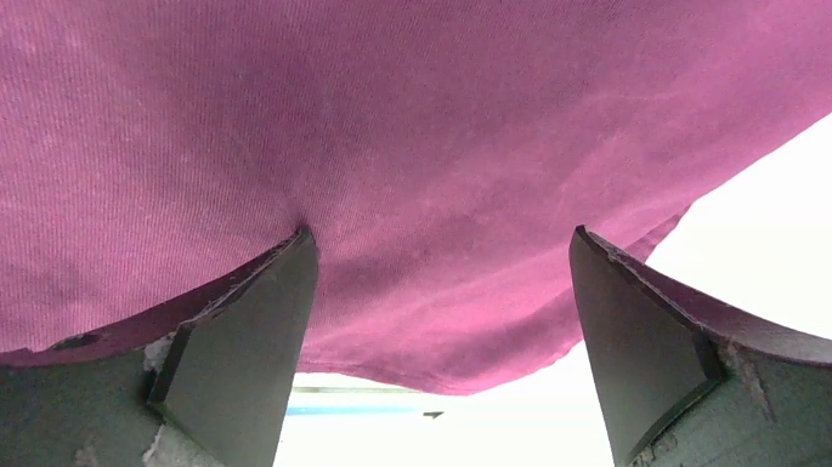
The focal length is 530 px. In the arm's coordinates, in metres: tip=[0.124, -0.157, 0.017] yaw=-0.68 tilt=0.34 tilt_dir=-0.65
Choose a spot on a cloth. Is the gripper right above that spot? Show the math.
Cloth: at (442, 73)
Where the gripper would land: (426, 208)
Error right in the image ≈ 0.005 m
Error up in the image ≈ 0.050 m
Image right, in the arm's axes = (cos(yaw), sin(yaw)) = (cos(-0.68), sin(-0.68)) = (0.778, -0.629)
Image up, in the arm's axes = (-sin(yaw), cos(yaw)) = (0.629, 0.778)
Move = error right * image right + error up * image up = 0.005 * (0.778, -0.629) + 0.050 * (0.629, 0.778) = (0.035, 0.036) m
Target = tip + move = (0.124, -0.157) + (0.035, 0.036) = (0.159, -0.121) m
Distance to move = sqrt(0.035^2 + 0.036^2) = 0.050 m
Lined up (within 0.02 m)? 0.050 >= 0.02, so no
